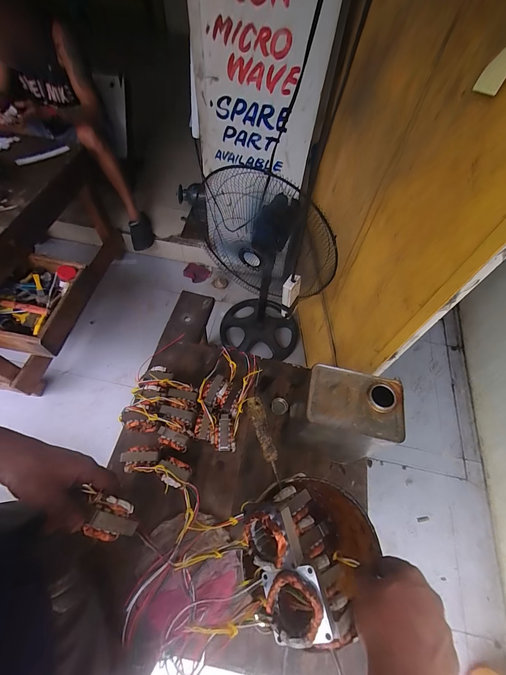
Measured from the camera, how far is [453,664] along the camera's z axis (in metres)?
0.266

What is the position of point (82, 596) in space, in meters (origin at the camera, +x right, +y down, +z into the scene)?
(-0.247, 0.375, 0.425)

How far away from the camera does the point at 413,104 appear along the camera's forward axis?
576 millimetres

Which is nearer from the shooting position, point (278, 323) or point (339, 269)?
point (339, 269)

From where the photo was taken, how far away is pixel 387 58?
0.698m

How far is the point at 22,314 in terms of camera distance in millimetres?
1093

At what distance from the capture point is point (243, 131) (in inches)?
44.85

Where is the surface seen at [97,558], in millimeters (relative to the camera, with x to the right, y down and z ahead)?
(-287, 409, 544)

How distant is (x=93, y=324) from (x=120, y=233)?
59.1 centimetres

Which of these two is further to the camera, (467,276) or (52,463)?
(467,276)

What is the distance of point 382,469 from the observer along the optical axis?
4.385 ft

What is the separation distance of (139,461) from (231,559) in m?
0.256

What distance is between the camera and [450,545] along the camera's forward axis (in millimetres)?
1192

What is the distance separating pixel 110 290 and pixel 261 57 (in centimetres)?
140.7

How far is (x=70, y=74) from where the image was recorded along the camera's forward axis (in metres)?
1.495

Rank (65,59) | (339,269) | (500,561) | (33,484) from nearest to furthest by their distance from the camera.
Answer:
(33,484)
(339,269)
(500,561)
(65,59)

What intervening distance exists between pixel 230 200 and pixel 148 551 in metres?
0.935

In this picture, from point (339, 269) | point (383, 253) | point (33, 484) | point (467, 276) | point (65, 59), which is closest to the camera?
point (33, 484)

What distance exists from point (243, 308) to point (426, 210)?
1.245m

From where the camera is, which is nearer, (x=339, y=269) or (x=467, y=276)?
(x=467, y=276)

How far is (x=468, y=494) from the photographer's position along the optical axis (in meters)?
1.287

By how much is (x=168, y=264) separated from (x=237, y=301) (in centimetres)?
53.2

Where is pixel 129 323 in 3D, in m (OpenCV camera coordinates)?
(-0.688, -0.076, 1.640)
